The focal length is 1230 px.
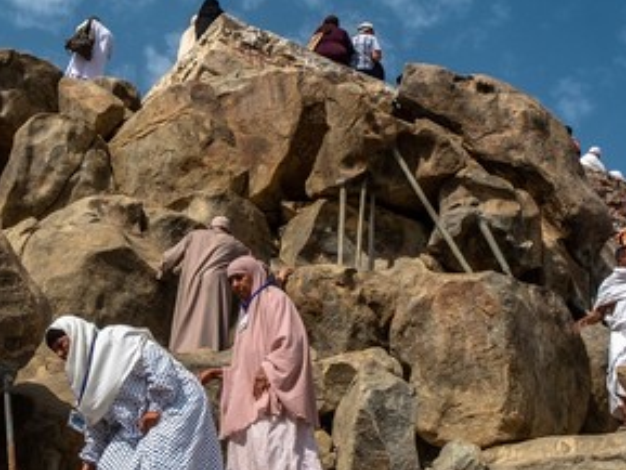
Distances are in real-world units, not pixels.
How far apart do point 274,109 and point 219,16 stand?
115 inches

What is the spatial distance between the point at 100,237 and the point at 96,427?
3.39 metres

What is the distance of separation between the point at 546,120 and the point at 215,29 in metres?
4.34

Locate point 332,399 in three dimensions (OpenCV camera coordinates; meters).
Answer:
(0.13, 1.10, 8.18)

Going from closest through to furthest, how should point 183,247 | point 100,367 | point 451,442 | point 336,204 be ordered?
1. point 100,367
2. point 451,442
3. point 183,247
4. point 336,204

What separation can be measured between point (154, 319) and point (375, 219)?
4624 millimetres

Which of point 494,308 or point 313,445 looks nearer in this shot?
point 313,445

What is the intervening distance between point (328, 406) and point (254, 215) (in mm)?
4774

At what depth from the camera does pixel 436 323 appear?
8985 millimetres

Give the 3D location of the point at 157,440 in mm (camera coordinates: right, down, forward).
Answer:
(-753, 993, 5874)

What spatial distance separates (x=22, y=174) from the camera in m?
13.1

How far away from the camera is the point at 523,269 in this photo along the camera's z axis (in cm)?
1307

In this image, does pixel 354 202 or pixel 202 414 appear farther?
pixel 354 202

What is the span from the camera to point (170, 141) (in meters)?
13.5

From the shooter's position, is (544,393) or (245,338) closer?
(245,338)

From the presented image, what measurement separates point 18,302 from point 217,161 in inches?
264

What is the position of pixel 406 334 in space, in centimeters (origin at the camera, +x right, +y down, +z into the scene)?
(69, 74, 916)

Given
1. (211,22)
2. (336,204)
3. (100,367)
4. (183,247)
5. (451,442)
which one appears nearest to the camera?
(100,367)

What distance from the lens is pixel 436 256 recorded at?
13.1 m

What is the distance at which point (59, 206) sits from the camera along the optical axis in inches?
514

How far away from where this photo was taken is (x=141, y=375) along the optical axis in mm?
6056

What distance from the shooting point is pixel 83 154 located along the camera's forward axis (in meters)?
13.3

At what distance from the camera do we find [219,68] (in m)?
14.9
